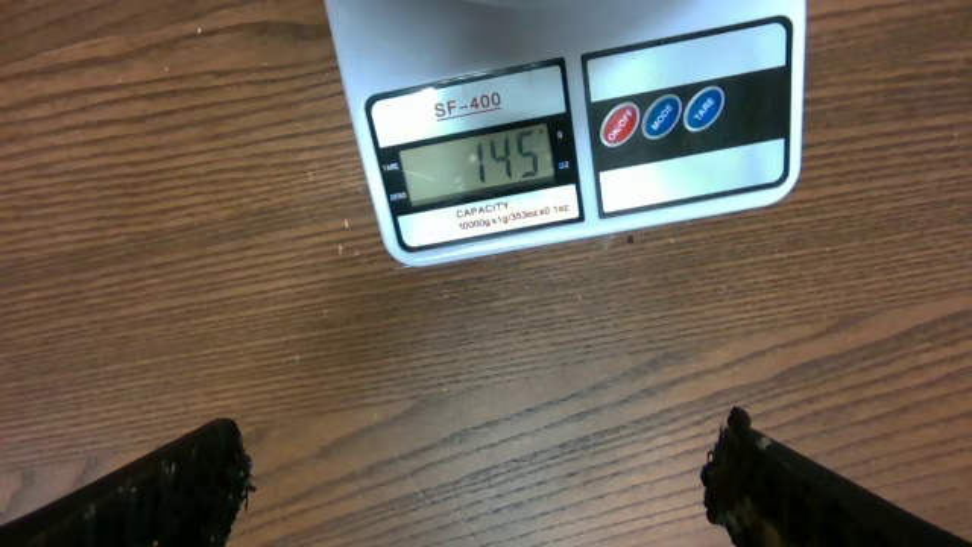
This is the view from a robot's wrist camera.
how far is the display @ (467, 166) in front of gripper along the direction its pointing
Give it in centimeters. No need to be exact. approximately 10cm
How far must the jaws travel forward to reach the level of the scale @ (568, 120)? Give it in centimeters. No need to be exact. approximately 10cm
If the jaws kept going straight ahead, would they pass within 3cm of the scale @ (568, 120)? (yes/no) no
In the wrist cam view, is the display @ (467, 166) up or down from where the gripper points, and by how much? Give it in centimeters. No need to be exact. 3cm up
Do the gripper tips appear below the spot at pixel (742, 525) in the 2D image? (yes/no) no
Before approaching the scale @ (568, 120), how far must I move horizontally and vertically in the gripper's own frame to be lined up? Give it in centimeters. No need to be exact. 3cm right, 5cm up
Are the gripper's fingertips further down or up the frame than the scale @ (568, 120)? down
